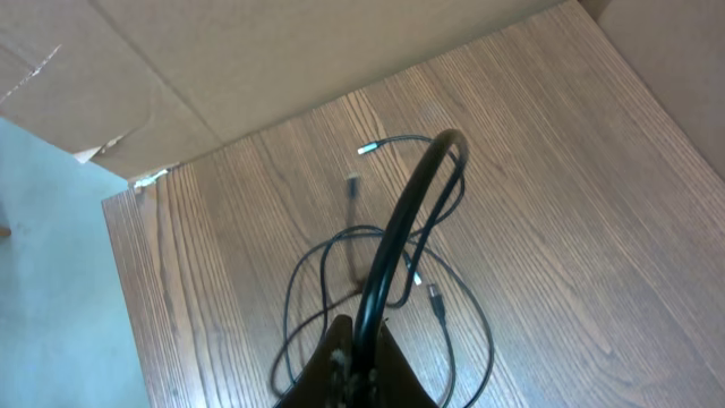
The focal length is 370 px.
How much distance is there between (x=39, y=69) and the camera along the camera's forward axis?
0.326 meters

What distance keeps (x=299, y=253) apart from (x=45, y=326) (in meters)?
1.391

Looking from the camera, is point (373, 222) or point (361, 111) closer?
point (373, 222)

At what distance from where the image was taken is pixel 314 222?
51.1cm

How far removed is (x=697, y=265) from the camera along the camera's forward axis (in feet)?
1.525

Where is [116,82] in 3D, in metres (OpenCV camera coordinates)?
(-0.253, -0.125, 0.373)

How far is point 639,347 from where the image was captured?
1.451 ft

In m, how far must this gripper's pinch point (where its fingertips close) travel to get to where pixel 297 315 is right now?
0.407

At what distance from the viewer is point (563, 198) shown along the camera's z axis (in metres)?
0.499

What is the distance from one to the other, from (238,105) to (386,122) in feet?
0.688

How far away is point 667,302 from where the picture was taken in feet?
1.492

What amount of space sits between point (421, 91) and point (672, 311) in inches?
17.18

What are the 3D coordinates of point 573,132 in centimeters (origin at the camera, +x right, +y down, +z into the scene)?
(30.2, -10.4, 52.5)

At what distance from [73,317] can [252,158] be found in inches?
50.14

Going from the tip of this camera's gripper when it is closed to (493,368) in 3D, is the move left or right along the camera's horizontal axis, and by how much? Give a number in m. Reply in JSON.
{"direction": "right", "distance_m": 0.159}

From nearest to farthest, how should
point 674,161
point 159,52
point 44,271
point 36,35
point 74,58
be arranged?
point 36,35 → point 74,58 → point 159,52 → point 674,161 → point 44,271

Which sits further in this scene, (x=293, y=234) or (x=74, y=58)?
(x=293, y=234)

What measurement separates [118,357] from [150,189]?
1064 millimetres

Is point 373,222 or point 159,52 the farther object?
point 373,222

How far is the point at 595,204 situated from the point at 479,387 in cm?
28.5

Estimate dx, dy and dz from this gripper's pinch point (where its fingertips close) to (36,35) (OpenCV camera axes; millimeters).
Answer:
(-268, -173, 205)

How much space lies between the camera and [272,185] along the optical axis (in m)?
0.530

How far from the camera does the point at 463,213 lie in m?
0.501

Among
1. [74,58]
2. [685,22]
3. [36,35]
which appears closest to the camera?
[36,35]

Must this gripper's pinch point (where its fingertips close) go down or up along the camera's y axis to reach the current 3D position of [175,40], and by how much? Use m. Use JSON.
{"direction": "up", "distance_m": 0.197}

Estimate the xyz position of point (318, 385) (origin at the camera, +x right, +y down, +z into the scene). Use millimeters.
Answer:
(-7, 30, 60)

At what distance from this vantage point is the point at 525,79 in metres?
0.553
